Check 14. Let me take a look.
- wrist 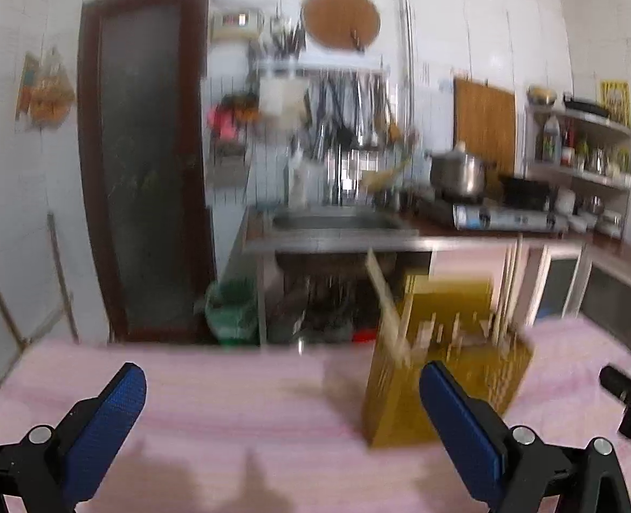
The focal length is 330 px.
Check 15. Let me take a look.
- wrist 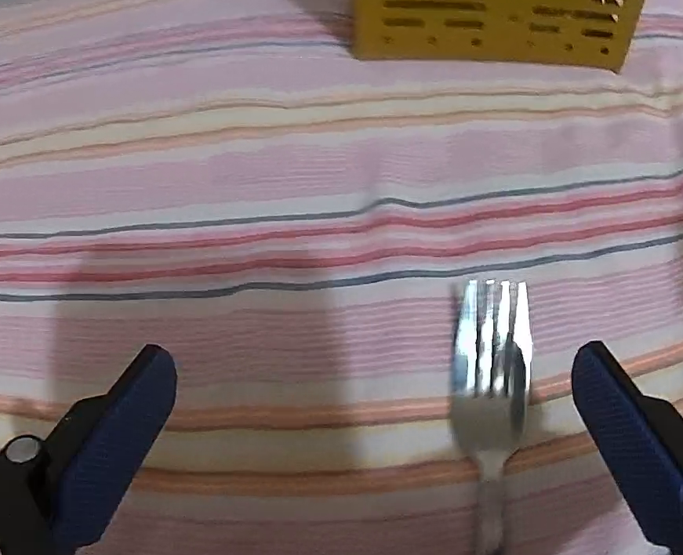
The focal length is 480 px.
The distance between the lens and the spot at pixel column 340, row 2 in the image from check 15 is 0.25 meters.
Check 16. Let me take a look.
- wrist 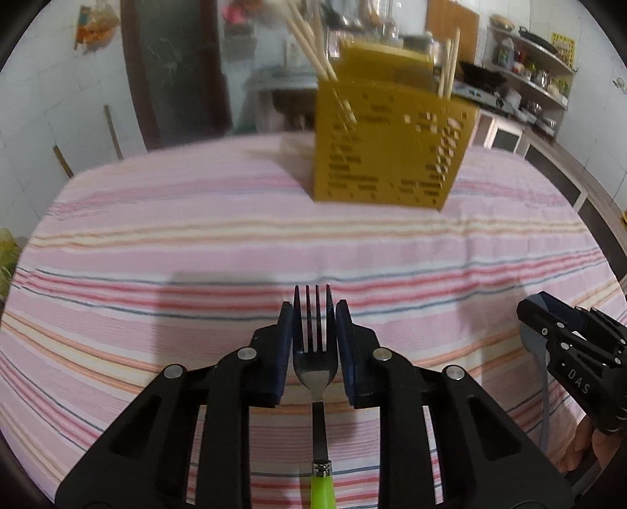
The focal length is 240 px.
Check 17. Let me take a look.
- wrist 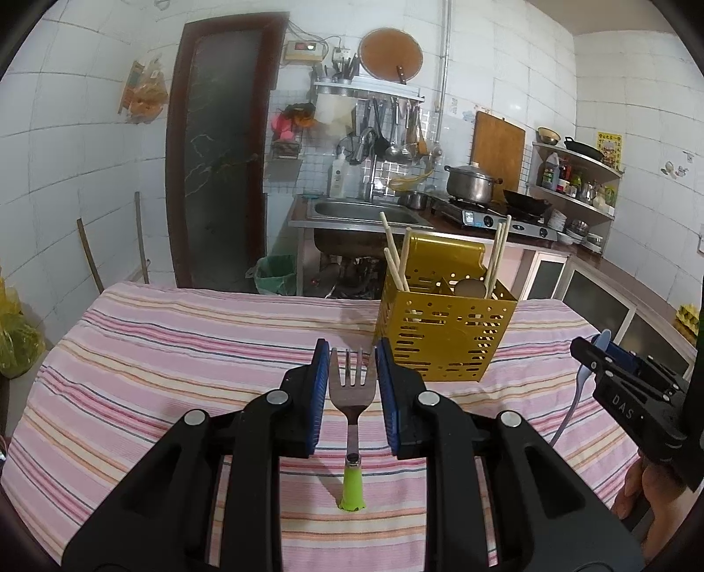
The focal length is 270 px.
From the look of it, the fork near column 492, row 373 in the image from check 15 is 0.14 meters from the camera.
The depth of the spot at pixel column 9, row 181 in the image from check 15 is 0.19 meters.
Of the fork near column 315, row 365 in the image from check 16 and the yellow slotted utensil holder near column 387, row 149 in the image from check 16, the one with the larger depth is the yellow slotted utensil holder.
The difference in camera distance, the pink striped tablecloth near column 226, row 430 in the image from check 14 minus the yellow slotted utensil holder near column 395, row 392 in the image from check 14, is 0.05 meters.
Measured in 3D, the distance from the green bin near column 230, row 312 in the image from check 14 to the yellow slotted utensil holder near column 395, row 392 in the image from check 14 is 1.06 meters.
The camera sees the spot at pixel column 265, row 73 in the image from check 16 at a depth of 0.91 meters.
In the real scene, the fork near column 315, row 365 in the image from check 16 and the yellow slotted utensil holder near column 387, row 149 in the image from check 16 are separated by 0.19 meters, point to point.
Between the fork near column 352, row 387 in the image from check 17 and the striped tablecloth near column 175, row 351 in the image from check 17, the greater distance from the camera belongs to the striped tablecloth.
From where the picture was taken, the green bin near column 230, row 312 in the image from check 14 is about 1.24 meters away.
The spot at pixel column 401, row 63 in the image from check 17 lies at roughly 1.15 meters from the camera.
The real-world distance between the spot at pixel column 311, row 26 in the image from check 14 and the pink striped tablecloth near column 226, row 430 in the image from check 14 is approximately 1.53 meters.
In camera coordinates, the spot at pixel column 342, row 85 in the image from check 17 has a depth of 1.12 meters.
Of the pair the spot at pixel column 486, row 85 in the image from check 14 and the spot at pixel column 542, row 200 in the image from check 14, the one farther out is the spot at pixel column 486, row 85 in the image from check 14.
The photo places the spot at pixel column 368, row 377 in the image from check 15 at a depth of 0.14 meters.
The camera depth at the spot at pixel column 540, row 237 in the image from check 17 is 1.20 meters.
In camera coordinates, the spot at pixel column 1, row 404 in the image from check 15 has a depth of 0.14 meters.
